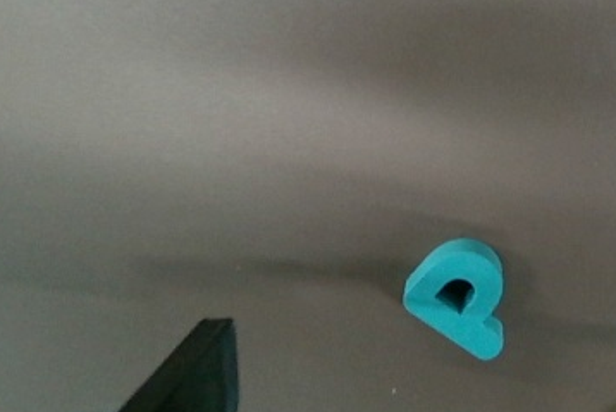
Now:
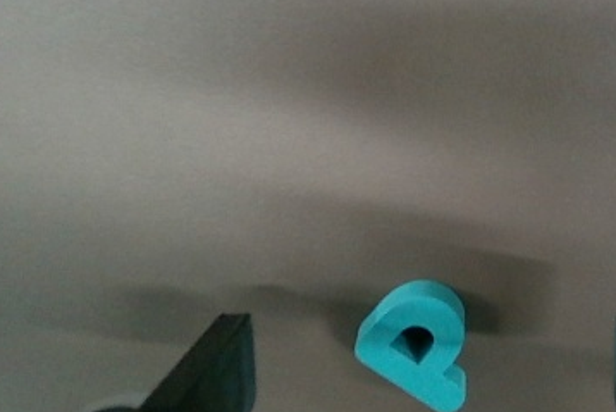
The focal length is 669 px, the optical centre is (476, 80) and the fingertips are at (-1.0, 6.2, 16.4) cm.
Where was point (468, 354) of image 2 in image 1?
[506, 305]
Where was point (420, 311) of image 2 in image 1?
[462, 266]
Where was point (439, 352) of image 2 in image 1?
[479, 303]
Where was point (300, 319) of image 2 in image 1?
[351, 272]
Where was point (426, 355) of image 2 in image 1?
[467, 305]
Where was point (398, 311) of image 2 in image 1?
[442, 265]
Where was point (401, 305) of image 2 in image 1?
[445, 261]
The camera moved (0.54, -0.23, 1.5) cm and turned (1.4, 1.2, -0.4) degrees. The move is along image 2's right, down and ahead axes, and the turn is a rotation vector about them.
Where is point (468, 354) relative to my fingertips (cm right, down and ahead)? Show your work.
Match in image 1: (506, 305)
Lens distortion: small
With the camera's turn undone = (506, 305) rotated by (-1.4, -1.2, 0.4) degrees = (491, 323)
Shift in y = 323 - 354 = -31 px
Pixels from centre = 323 - 80 = 243 px
Depth = (focal length * move down - pixels from centre * move ahead) / shift = (669 * (-0.23) - 243 * 1.5) / (-31) = (-153.87 - 364.5) / (-31) = -518.37 / (-31) = 16.7 cm
Right of the camera = (x - centre x) * depth / focal length = (468 - 476) * 16.7 / 669 = -0.2 cm
Down from the camera = (y - centre y) * depth / focal length = (354 - 80) * 16.7 / 669 = 6.8 cm
From the fingertips = (right, down, depth) - fingertips = (-0.2, 6.8, 16.7) - (-1.0, 6.2, 16.4) = (0.8, 0.6, 0.3) cm
Between the fingers? yes
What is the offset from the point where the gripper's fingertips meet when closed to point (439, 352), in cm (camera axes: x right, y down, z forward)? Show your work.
Match in image 1: (479, 303)
Lens distortion: small
With the camera's turn undone = (479, 303) rotated by (-1.4, -1.2, 0.4) degrees = (463, 321)
Shift in y = 321 - 352 = -31 px
Pixels from centre = 321 - 80 = 241 px
Depth = (focal length * move down - pixels from centre * move ahead) / shift = (669 * (-0.23) - 241 * 1.5) / (-31) = (-153.87 - 361.5) / (-31) = -515.37 / (-31) = 16.6 cm
Right of the camera = (x - centre x) * depth / focal length = (439 - 476) * 16.6 / 669 = -0.9 cm
Down from the camera = (y - centre y) * depth / focal length = (352 - 80) * 16.6 / 669 = 6.7 cm
From the fingertips = (right, down, depth) - fingertips = (-0.9, 6.7, 16.6) - (-1.0, 6.2, 16.4) = (0.1, 0.5, 0.2) cm
Between the fingers? yes
